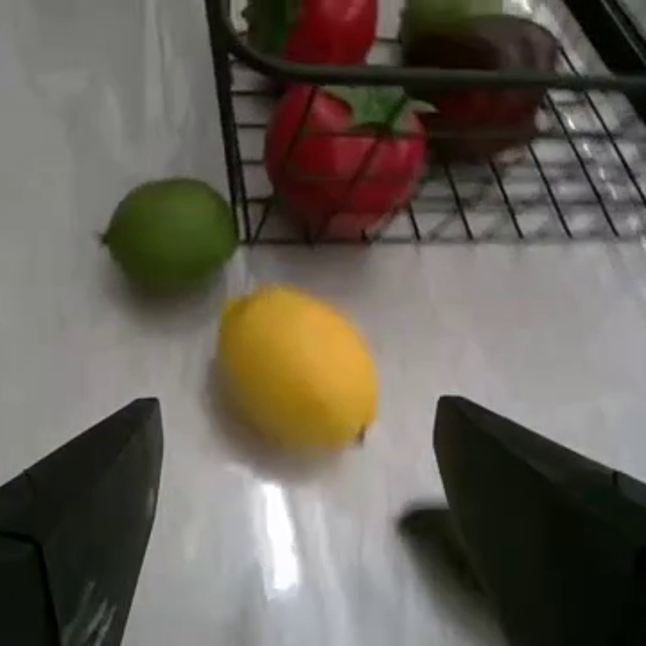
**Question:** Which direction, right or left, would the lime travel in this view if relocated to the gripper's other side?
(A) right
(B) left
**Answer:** A

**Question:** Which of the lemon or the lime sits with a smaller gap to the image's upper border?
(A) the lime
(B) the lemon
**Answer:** A

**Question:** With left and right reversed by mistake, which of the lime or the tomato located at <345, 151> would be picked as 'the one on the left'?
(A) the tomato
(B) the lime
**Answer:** A

